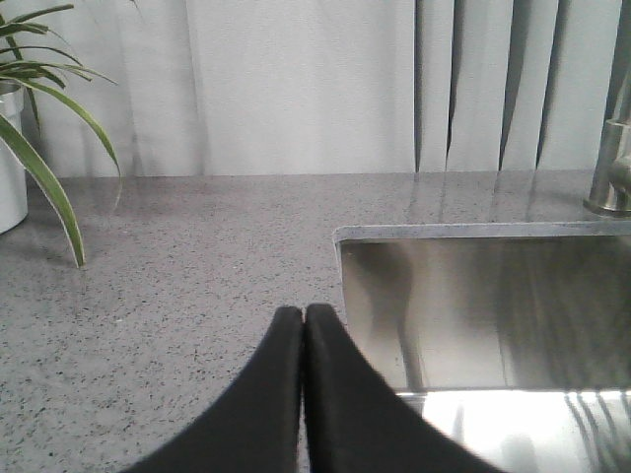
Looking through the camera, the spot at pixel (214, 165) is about 63.9 cm away.
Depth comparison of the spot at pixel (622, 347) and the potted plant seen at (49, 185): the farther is the spot at pixel (622, 347).
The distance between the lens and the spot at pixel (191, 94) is 60.3 cm.
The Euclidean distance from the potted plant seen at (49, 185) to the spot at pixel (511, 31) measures 52.1 cm.
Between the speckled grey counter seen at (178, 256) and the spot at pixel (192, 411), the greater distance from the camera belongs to the speckled grey counter seen at (178, 256).
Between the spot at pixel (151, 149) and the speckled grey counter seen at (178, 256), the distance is 25.4 cm.
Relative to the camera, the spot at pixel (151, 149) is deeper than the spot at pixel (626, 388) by 19.5 cm.
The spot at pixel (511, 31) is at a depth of 57.9 cm.
